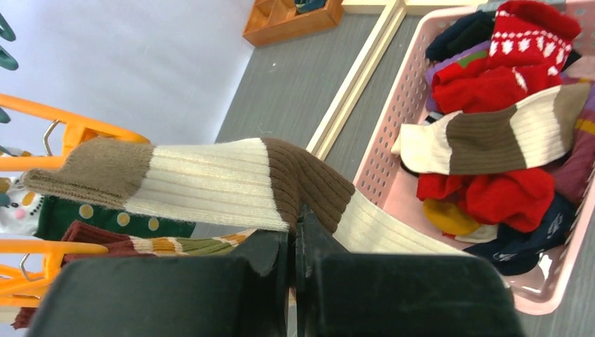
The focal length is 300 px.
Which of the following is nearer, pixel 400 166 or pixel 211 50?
pixel 400 166

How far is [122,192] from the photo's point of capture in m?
0.108

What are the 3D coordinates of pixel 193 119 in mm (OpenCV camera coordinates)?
(-248, -121, 722)

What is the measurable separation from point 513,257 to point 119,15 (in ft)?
2.419

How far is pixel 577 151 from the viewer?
27.6 cm

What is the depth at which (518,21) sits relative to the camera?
1.015ft

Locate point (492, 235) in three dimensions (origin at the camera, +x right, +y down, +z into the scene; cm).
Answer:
(20.3, 6.8, 31.3)

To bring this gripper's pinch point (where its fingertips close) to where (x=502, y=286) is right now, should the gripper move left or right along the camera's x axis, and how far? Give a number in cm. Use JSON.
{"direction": "right", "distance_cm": 2.5}

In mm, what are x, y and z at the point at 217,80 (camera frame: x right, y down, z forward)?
(-195, -222, 744)

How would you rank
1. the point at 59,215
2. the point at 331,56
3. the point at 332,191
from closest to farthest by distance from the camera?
the point at 332,191 < the point at 59,215 < the point at 331,56

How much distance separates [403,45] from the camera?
1.621 feet

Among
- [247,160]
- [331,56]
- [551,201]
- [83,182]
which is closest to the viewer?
[83,182]

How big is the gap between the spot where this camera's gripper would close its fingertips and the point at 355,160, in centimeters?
34.5

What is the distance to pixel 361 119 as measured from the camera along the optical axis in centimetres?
49.9

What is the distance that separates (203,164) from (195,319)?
0.097m

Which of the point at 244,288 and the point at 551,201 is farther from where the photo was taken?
the point at 551,201

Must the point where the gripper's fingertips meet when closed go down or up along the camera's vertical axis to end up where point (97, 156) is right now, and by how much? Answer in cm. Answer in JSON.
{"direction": "up", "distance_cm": 2.3}

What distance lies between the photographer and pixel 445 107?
13.06 inches

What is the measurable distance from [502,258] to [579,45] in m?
0.241

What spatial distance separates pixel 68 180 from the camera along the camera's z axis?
4.13 inches

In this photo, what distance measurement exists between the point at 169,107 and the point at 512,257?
671 millimetres

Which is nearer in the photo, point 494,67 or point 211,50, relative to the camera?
point 494,67

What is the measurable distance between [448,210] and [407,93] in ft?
0.524

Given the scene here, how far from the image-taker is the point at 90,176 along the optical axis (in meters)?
0.106

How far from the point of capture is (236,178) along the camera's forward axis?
0.404 ft

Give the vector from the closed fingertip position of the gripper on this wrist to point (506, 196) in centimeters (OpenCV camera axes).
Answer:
(20.0, 0.6, 13.5)

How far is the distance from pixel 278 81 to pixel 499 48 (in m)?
0.445
